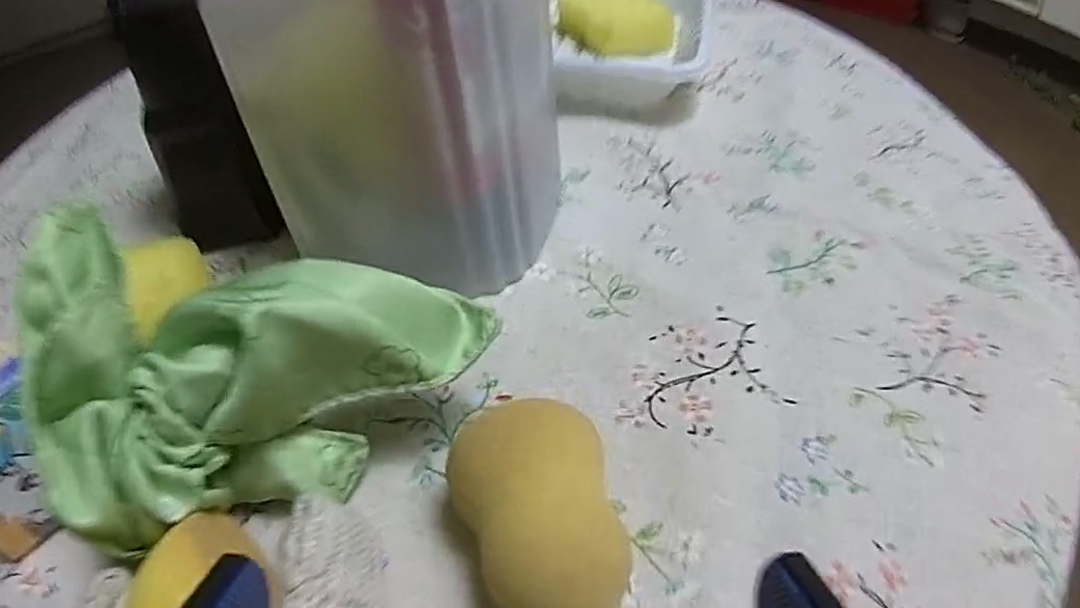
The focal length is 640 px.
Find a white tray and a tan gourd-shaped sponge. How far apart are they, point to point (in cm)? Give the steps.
White tray: pixel (631, 81), depth ~ 27.4 cm
Tan gourd-shaped sponge: pixel (528, 466), depth ~ 14.3 cm
Gap across the image ~ 17.1 cm
Depth gap = 27.4 - 14.3 = 13.1 cm
Distance = sqrt(gap across the image**2 + depth gap**2) = sqrt(17.1**2 + 13.1**2) = 21.5 cm
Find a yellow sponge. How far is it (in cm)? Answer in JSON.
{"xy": [608, 21], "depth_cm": 32.6}
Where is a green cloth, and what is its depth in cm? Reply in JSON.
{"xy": [142, 438], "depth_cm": 13.6}
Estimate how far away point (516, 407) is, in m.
0.157
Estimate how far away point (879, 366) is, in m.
0.191
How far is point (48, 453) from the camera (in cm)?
12.7
